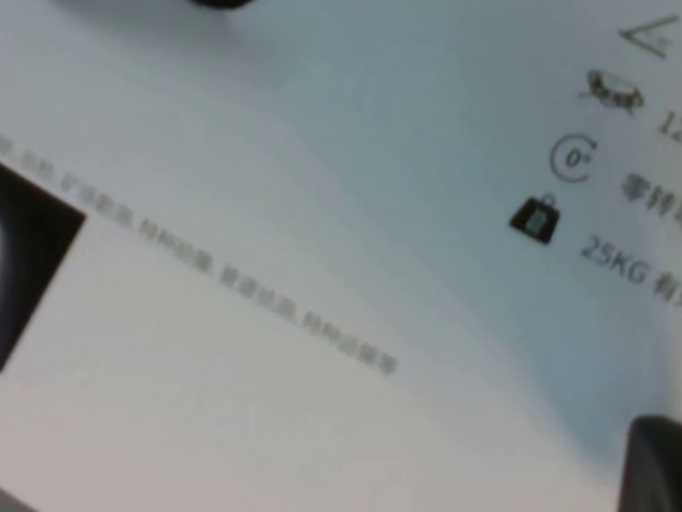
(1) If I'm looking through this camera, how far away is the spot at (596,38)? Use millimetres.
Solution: approximately 132mm
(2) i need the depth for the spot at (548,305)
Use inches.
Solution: approximately 5.2in
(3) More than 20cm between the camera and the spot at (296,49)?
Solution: no
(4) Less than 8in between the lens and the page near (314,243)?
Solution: yes
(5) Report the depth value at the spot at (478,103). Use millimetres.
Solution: approximately 134mm
